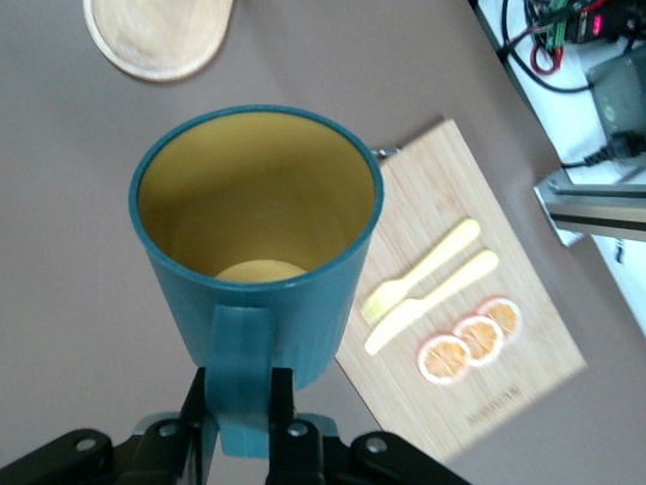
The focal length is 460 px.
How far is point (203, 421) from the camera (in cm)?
13.1
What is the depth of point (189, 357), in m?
0.496
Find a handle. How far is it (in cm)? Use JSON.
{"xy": [485, 262], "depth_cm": 50.0}
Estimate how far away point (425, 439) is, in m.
0.528
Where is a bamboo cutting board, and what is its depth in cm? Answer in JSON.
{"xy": [437, 188], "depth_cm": 48.9}
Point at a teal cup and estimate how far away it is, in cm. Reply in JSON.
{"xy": [257, 200], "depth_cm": 20.4}
